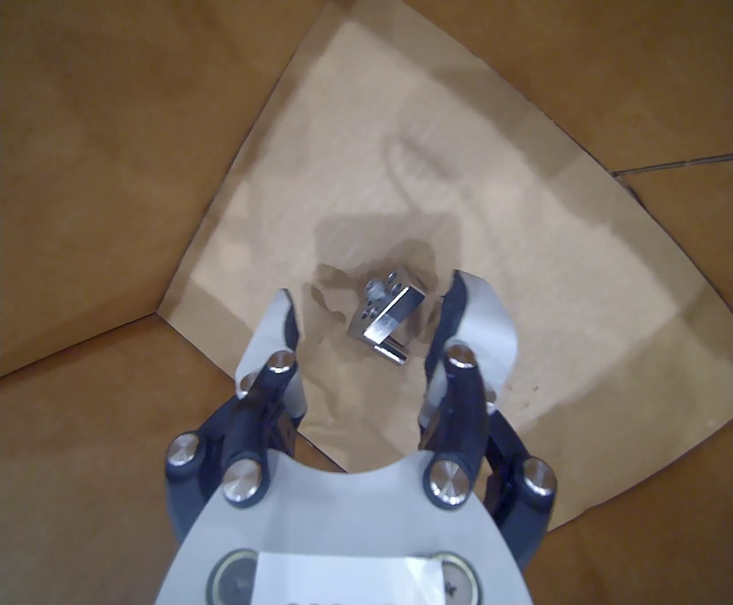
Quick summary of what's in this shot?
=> An open two-finger gripper points down into a cardboard box with a small shiny metal part with holes on the bottom.
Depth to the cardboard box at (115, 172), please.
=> 9.4 centimetres
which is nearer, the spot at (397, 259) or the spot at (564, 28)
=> the spot at (564, 28)
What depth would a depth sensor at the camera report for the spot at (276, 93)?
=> 12.5 centimetres
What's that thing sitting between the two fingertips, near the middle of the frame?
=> It's a small silver metal part with holes in it.
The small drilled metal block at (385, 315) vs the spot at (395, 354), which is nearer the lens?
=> the small drilled metal block at (385, 315)
